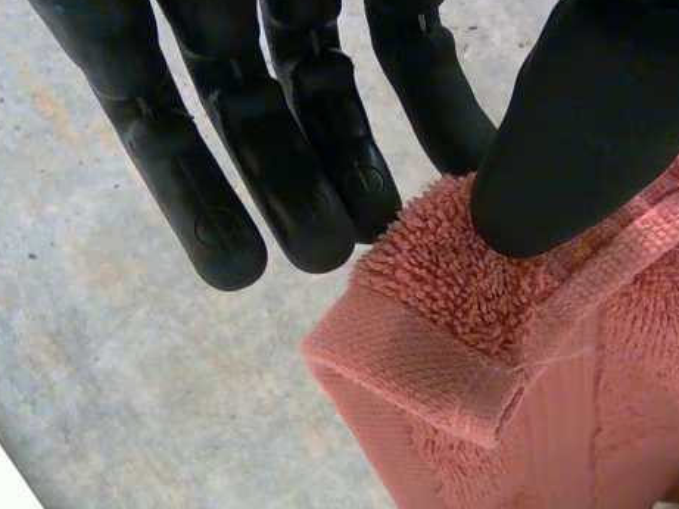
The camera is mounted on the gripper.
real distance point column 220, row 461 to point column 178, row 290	18.1 centimeters
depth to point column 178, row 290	60.6 centimeters
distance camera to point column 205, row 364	60.1 centimeters
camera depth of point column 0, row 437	59.1 centimeters
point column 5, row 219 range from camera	60.8 centimeters
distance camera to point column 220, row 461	59.5 centimeters
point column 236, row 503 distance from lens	59.2 centimeters
